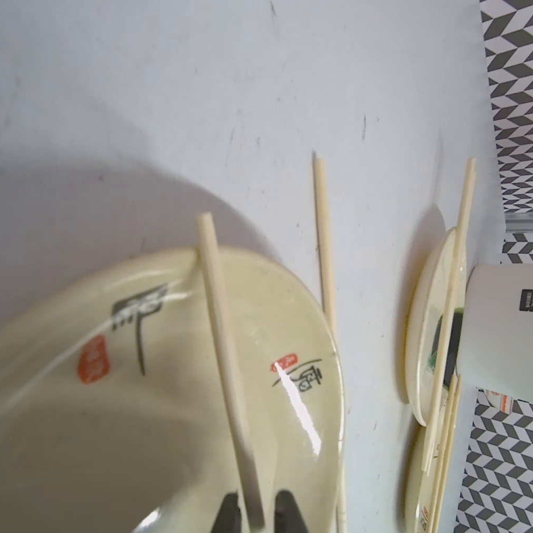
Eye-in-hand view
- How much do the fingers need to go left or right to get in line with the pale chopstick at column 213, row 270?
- left 0.7cm
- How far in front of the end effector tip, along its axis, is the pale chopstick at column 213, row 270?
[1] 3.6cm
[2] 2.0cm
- [2]
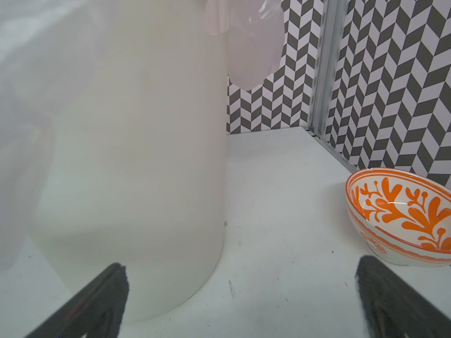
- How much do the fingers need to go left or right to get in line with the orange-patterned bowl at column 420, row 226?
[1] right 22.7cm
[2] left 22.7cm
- [1]
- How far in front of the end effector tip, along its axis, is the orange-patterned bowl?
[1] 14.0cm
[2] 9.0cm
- [1]
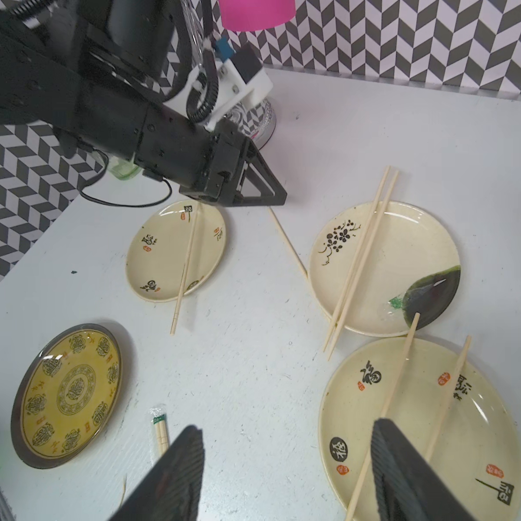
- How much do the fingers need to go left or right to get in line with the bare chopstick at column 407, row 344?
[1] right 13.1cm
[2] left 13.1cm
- [1]
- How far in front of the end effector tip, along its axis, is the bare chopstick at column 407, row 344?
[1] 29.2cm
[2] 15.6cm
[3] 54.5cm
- [2]
